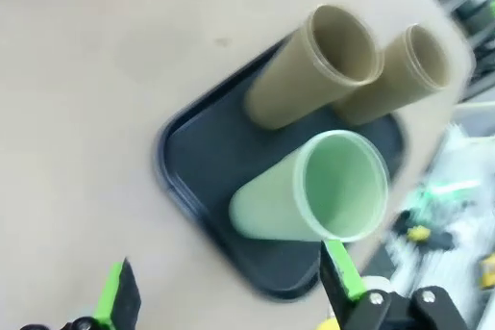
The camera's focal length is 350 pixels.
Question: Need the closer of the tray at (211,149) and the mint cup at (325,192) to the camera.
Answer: It's the mint cup.

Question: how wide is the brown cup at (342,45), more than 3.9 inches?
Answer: Nope

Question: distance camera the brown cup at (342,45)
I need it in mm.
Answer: Looks like 350 millimeters.

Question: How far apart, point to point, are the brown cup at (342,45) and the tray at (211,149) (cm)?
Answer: I'd say 18.5 centimeters.

